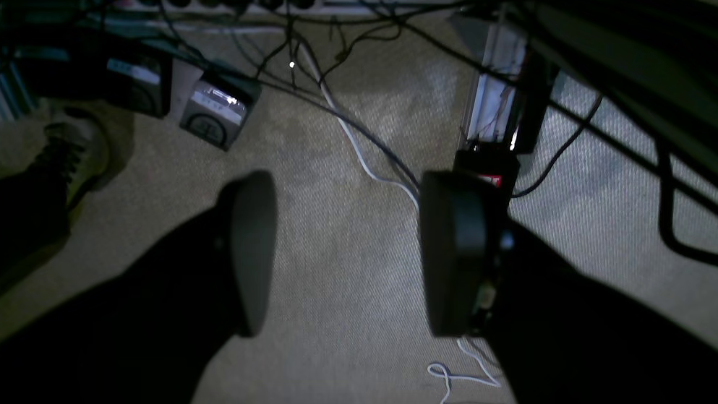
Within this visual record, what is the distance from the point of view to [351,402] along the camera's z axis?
0.998 meters

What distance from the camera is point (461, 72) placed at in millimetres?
566

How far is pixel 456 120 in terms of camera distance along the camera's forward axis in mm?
604

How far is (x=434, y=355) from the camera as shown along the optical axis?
0.873m

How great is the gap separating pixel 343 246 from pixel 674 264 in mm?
592

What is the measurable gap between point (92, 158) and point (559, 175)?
75.3 centimetres

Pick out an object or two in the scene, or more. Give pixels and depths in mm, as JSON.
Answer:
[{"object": "floor", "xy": [325, 158], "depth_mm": 658}]

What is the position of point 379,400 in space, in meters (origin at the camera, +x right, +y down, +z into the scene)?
(0.051, 0.503, 0.979)

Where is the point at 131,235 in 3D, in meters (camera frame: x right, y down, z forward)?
(-0.458, 0.069, 0.787)

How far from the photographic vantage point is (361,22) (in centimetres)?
54.4

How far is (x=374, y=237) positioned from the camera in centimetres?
72.8

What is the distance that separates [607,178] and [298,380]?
80.7 centimetres

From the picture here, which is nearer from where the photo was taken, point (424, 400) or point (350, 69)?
point (350, 69)

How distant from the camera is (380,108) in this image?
60.8 centimetres

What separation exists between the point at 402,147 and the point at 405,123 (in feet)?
0.133

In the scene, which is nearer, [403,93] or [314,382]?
[403,93]

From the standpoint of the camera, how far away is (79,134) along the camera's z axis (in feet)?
2.015
